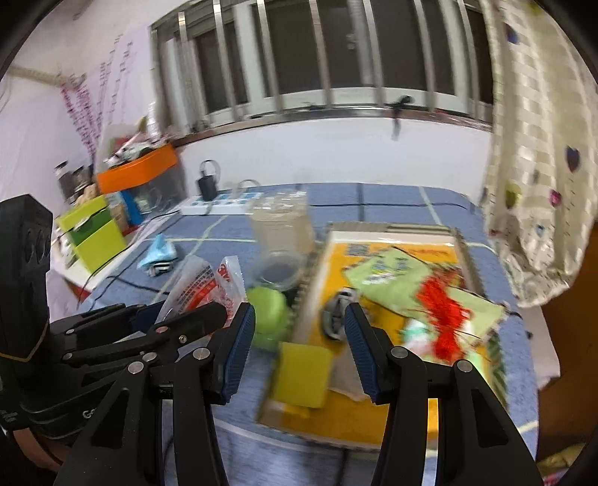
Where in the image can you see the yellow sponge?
[302, 374]

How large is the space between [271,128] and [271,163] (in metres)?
0.106

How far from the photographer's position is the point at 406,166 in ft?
1.771

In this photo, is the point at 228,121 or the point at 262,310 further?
the point at 228,121

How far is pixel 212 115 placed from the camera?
71.5 cm

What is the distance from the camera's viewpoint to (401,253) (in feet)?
1.062

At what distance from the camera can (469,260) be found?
26.3 centimetres

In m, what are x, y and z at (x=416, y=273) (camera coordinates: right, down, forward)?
(0.148, 0.028, 0.259)

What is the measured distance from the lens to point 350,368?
0.665 ft

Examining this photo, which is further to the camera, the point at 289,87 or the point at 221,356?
the point at 289,87

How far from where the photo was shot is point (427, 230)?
341 millimetres

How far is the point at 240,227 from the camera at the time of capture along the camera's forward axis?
492 mm

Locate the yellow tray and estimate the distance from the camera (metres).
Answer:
[355, 420], 0.162 metres

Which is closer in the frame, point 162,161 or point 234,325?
point 234,325

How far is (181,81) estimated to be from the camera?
1.975ft

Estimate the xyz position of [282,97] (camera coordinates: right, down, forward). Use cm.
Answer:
(-4.5, -45.5, 57.4)

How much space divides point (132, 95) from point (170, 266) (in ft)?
2.511

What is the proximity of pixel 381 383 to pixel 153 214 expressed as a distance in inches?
31.40

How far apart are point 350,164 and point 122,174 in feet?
2.192
